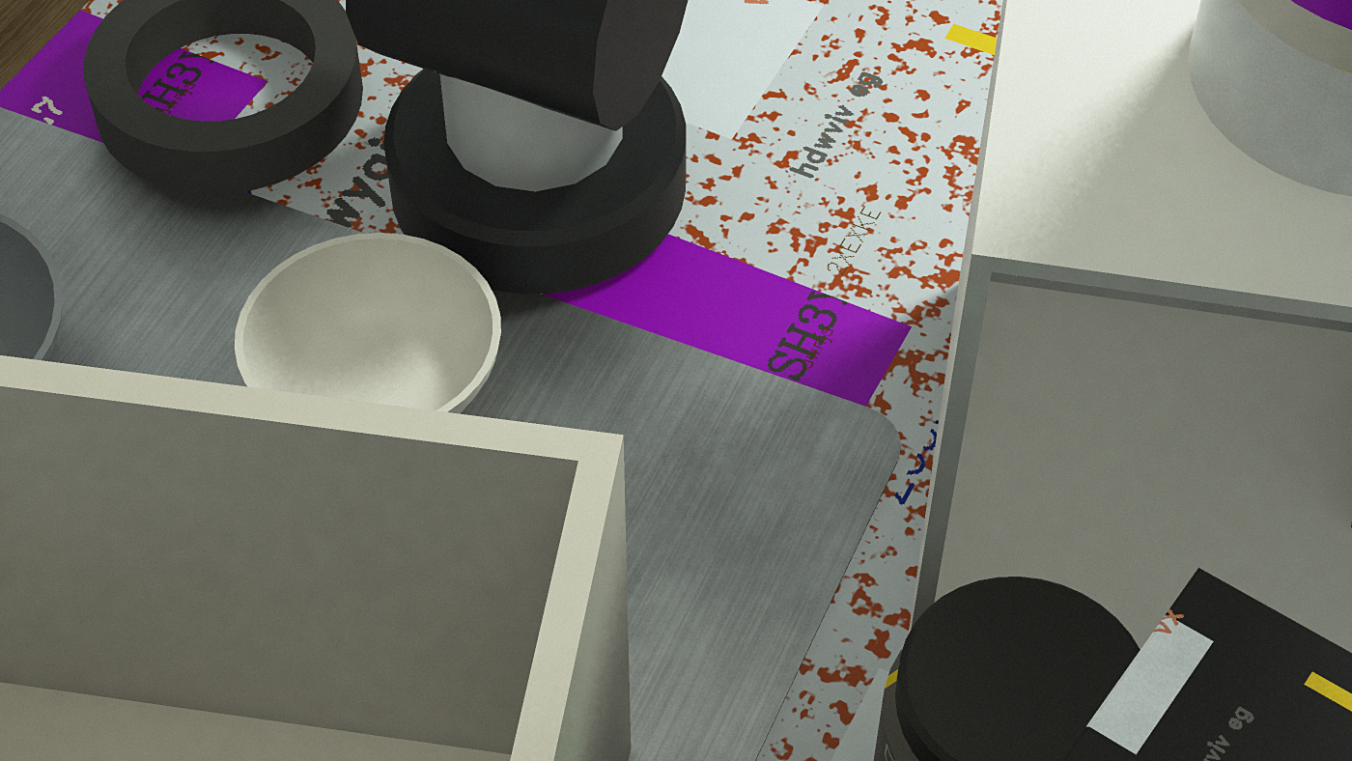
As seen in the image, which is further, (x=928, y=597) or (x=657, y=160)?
(x=657, y=160)

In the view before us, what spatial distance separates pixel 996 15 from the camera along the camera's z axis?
0.952 meters

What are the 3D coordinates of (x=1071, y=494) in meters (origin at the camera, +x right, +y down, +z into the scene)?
(0.140, 0.040, 0.790)

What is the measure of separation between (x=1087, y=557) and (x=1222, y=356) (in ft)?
0.354

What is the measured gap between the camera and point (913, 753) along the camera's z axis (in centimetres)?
62.2

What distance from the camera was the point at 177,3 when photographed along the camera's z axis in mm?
919

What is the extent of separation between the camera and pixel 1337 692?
0.484 m

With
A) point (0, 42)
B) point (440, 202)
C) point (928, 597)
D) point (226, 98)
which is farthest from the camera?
point (0, 42)

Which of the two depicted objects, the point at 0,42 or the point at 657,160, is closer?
the point at 657,160

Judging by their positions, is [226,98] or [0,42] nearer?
[226,98]

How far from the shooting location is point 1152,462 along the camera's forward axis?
2.622 feet

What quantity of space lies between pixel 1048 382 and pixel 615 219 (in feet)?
0.560

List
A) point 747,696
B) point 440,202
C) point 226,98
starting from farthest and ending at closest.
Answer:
point 226,98 → point 440,202 → point 747,696

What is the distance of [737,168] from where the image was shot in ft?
2.940

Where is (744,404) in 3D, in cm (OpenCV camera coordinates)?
(2.5, 0.9, 82.0)

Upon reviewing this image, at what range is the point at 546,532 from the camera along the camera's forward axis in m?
0.622

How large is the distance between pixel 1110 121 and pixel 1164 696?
16.6cm

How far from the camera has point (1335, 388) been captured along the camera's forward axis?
820 mm

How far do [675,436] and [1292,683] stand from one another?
0.355 metres

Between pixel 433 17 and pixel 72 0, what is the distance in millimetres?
1581

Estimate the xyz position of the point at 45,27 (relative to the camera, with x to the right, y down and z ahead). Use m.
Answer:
(-0.625, -0.350, 2.217)

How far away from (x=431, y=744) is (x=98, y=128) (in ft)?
1.036

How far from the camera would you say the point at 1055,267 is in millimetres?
549
